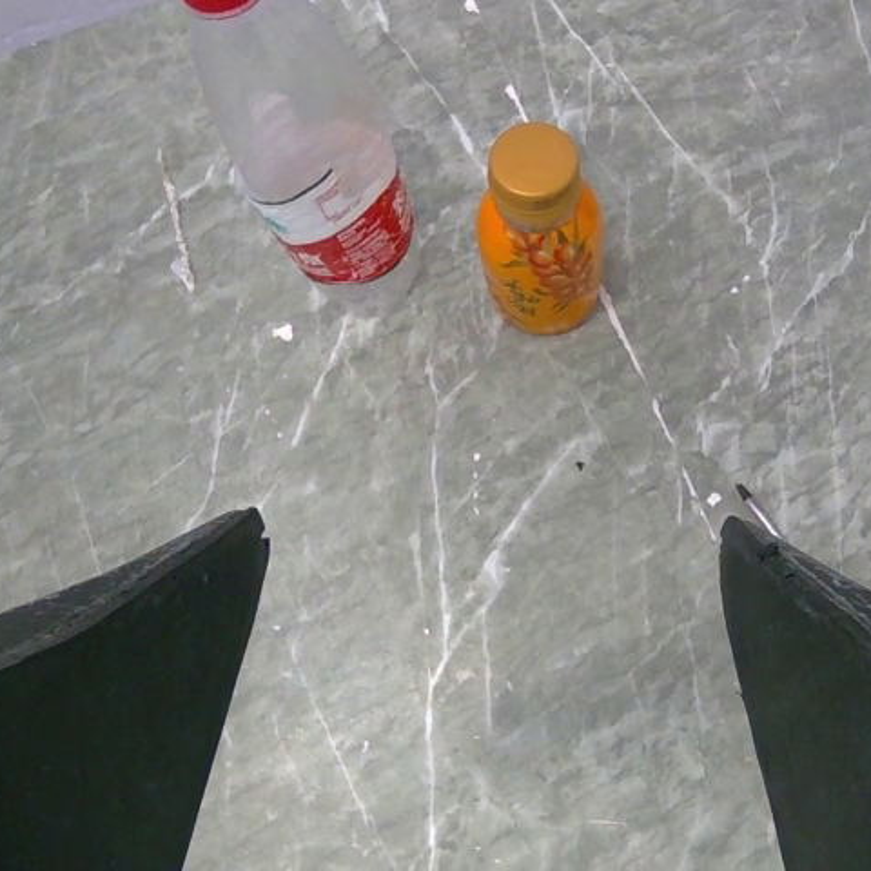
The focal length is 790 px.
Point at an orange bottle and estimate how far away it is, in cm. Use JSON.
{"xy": [538, 216], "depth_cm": 34.7}
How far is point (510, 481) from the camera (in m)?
0.422
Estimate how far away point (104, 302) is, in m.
0.467
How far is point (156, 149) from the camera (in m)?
0.494
